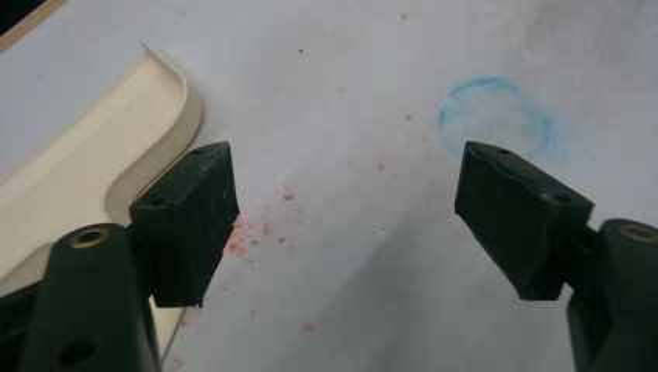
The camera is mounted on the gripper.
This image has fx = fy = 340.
What's the z-distance of the point at (533, 330) from the camera? (Unit: centimetres) Roughly is fine. Number only. -> 11
How much distance lies between the point at (533, 330) and the point at (590, 318), point to point? (Unit: centimetres) Roughly is fine. Number only. -> 5
Estimate how far from the lens the point at (590, 318) is. (Unit: centimetres) Roughly is fine. Number only. -> 6
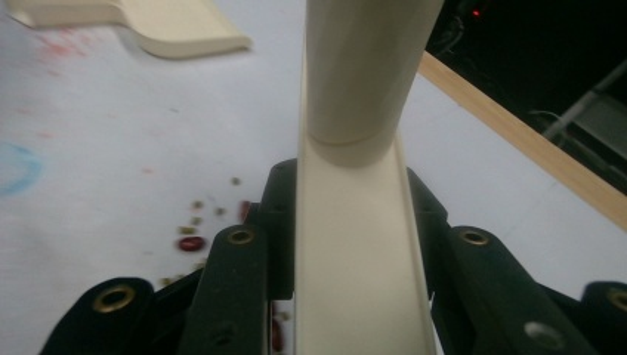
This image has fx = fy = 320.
What's the z-distance of the point at (244, 206) from the camera? (Unit: centimetres) Roughly is fine. Number only. -> 21
How much distance lies between the point at (320, 243) and the point at (200, 42), point to point? (Unit: centimetres) Roughly is fine. Number only. -> 27
Estimate how far from the lens the point at (336, 225) is. (Unit: centimetres) Roughly is fine. Number only. -> 8
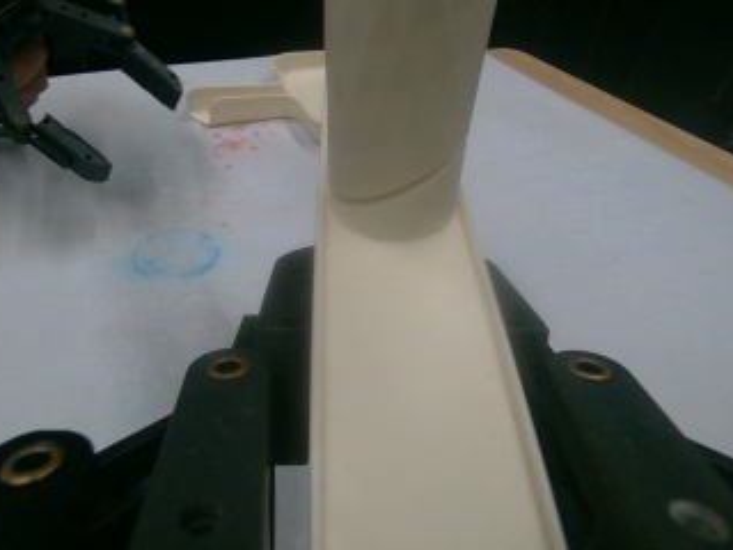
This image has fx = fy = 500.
What's the z-distance of the point at (505, 129) from the camera? (Unit: centimetres) Roughly is fine. Number only. -> 43
How much distance lies between the point at (688, 28) and the point at (344, 386), point to point? (Unit: centimetres) Roughly is fine. Number only. -> 165
Estimate how far from the lens the point at (411, 223) is. (Unit: centimetres) Roughly is fine. Number only. -> 9
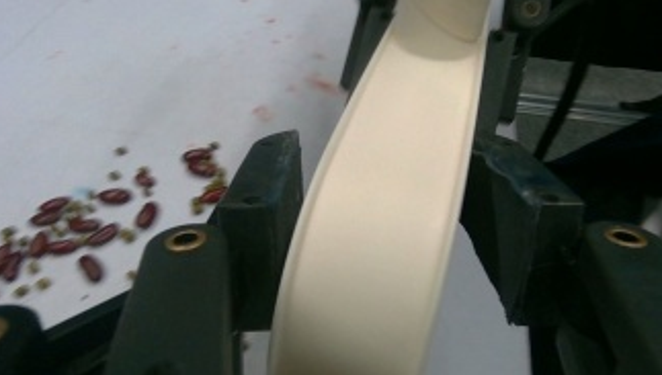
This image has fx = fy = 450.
What's the z-distance of the point at (398, 361) from the camera? (Unit: centimetres) Roughly is fine. Number only. -> 7
How much distance lies between the point at (644, 292) and the point at (398, 361), point to point? (Unit: centimetres) Roughly is fine. Number only. -> 4
Estimate how far from the lens the point at (275, 300) is. (Unit: centimetres) Roughly is fine. Number only. -> 8
